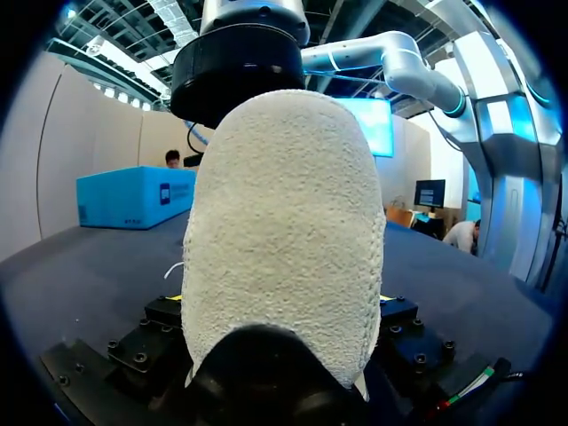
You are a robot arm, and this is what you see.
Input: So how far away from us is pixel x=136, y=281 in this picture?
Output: 14.9 cm.
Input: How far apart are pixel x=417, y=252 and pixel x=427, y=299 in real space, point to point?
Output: 15.3 cm.
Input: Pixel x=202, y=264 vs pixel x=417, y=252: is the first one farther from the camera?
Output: No.
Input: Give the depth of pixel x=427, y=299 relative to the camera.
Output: 13.2 cm.
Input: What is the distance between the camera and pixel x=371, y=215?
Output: 5.2 cm.
